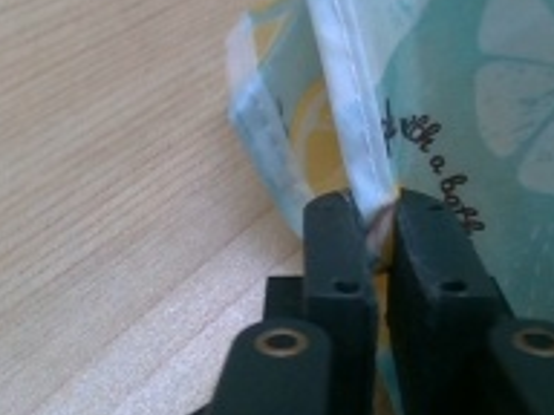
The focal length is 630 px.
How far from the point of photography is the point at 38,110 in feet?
0.468

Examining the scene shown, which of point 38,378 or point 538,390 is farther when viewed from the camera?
point 38,378

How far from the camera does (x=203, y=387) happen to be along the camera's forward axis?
123mm

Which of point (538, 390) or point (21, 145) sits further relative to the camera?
point (21, 145)

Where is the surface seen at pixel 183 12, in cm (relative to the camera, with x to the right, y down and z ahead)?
(-2.2, -4.7, 15.2)

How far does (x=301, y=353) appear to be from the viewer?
0.069 metres

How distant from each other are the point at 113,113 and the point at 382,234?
7.3 cm

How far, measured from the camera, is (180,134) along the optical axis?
14.1 centimetres

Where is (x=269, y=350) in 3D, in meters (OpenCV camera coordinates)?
(-0.001, 0.016, 0.070)

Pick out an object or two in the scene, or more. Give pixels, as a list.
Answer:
- white-stitched hem [353,108]

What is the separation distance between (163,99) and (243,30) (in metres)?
0.025

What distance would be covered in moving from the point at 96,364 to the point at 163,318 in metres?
0.015

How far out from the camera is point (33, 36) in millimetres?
149

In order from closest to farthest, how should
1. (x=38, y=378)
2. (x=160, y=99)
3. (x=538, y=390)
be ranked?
(x=538, y=390), (x=38, y=378), (x=160, y=99)

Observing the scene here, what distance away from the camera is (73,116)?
142mm

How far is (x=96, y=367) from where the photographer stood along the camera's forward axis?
12.4cm

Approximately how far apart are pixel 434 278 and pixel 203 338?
0.060 meters

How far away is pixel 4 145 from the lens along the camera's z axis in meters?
0.140
